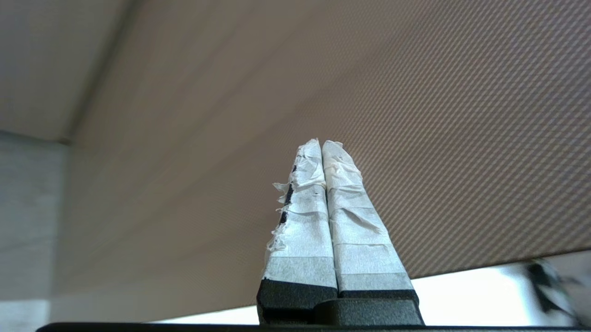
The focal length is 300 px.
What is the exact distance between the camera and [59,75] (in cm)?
50.9

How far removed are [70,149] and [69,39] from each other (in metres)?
0.30

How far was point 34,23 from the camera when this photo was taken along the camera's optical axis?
41.9cm

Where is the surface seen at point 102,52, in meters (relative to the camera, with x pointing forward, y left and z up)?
(0.476, 0.306, 0.187)

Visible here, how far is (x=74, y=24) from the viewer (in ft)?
1.39

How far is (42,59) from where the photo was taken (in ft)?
1.56

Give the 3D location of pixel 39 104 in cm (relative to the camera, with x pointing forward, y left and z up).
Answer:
(57.1, 48.8, 12.4)

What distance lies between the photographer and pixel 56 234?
0.66 m

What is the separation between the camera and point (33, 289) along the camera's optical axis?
60.5 centimetres

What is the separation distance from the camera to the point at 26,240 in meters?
0.62

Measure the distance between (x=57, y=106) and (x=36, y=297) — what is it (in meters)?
0.39

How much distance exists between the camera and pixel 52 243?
65.5 cm

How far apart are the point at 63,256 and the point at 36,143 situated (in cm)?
29.0

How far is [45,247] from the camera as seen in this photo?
644mm

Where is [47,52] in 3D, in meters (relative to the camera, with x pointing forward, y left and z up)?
(0.465, 0.384, 0.183)
